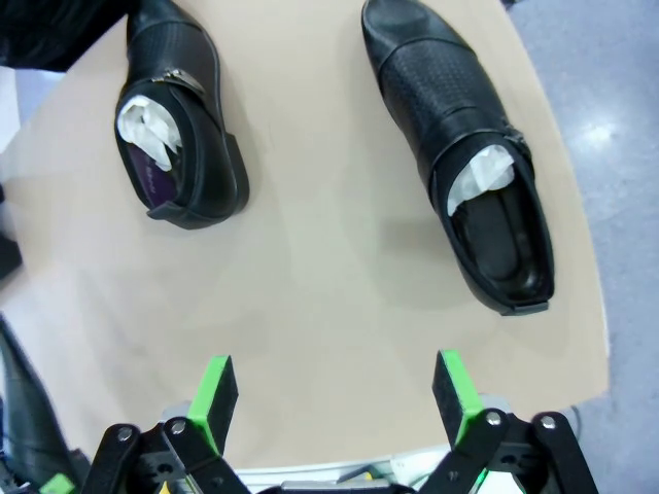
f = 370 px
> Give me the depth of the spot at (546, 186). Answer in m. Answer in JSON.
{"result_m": 0.281}
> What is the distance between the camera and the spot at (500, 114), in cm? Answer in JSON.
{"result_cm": 22.6}
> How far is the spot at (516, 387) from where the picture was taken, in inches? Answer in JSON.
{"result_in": 12.7}
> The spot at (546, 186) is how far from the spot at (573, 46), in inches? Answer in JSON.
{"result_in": 43.2}
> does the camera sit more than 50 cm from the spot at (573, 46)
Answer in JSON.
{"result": true}
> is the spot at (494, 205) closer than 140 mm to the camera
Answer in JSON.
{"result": false}
